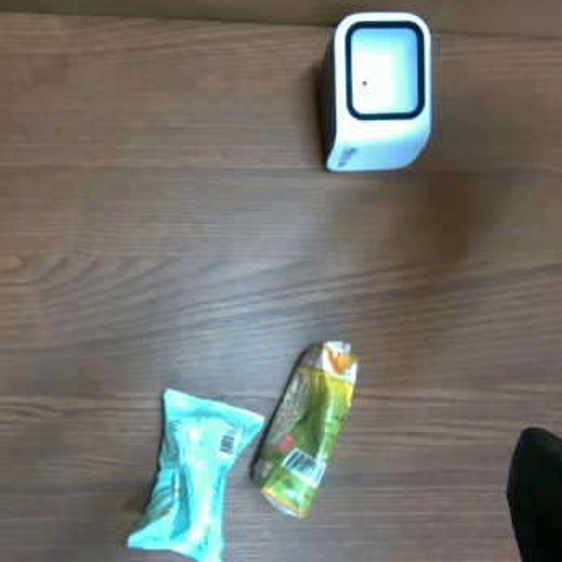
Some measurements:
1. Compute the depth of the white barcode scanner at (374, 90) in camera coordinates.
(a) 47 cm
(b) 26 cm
(a) 47 cm
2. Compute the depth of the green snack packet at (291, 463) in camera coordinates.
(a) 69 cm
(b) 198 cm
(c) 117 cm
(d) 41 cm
(d) 41 cm
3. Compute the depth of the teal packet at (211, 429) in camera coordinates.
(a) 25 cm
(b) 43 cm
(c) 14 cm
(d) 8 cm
(b) 43 cm
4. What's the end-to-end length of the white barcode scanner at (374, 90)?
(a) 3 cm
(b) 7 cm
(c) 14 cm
(c) 14 cm
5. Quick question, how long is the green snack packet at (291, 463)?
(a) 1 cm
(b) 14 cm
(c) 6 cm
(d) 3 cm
(b) 14 cm
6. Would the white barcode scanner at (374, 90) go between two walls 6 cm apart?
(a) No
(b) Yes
(a) No
